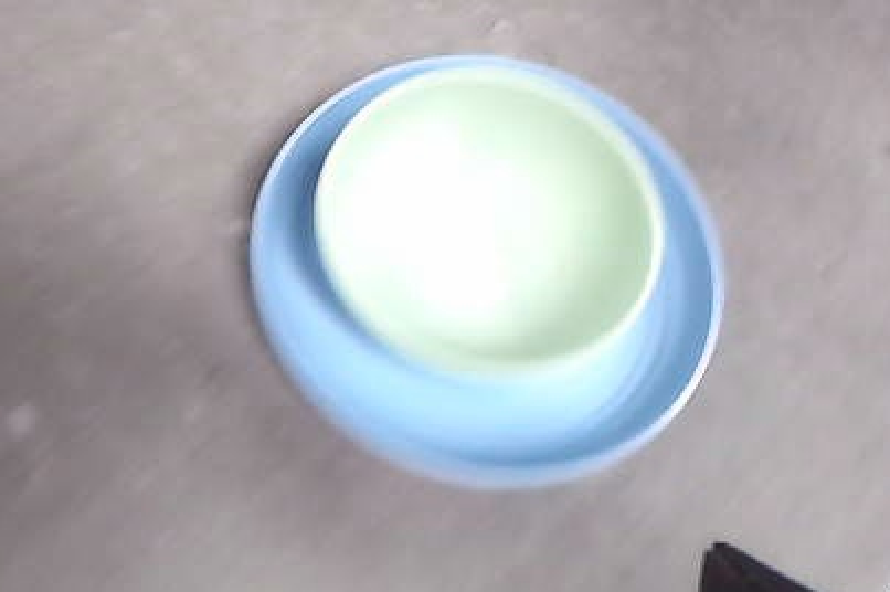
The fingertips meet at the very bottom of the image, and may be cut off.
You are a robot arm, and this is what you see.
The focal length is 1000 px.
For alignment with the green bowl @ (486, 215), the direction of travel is right.
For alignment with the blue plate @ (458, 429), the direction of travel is right.
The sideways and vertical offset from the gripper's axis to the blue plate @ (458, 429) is 0.050 meters right and 0.110 meters down.
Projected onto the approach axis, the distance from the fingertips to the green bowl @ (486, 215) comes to 0.343 meters.
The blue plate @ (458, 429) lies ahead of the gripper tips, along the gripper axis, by 0.270 meters.
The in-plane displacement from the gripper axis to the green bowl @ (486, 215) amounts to 0.068 meters right and 0.037 meters down.
